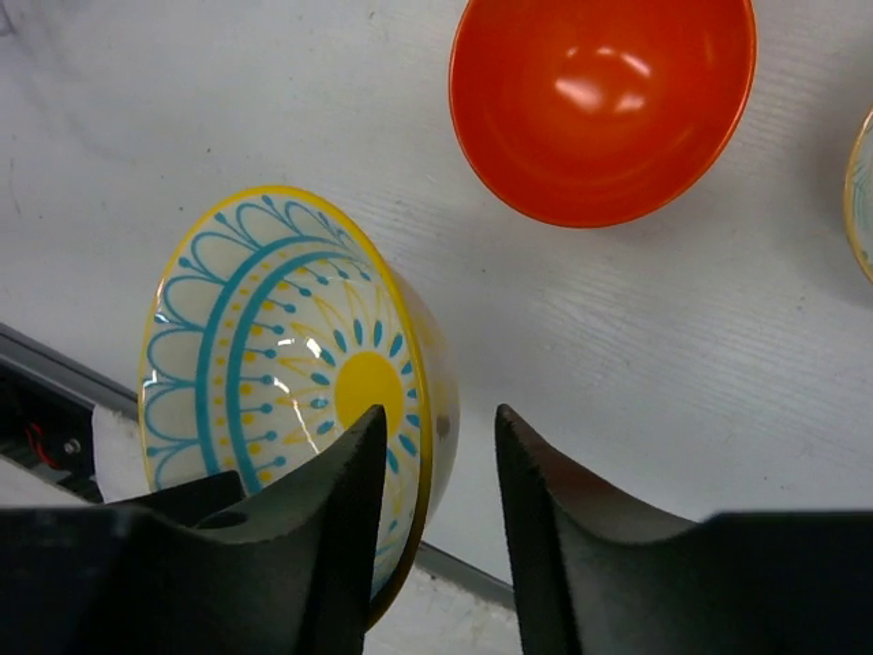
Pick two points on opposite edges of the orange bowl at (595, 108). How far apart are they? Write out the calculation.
Physical span: about 11.0 cm
Edges: (452, 113), (741, 113)
Apparent span = 741 - 452 = 289 px
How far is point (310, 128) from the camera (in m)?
0.310
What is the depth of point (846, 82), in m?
0.218
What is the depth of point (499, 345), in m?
0.310
